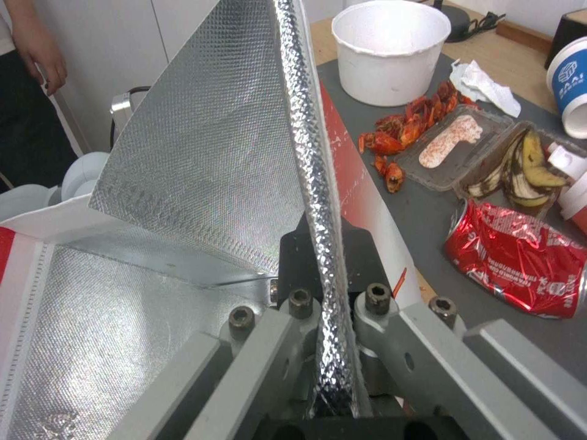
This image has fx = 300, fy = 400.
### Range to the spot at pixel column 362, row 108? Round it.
57 cm.

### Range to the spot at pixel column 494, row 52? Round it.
67 cm.

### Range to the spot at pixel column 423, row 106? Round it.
53 cm.

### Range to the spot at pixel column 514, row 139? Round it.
45 cm.

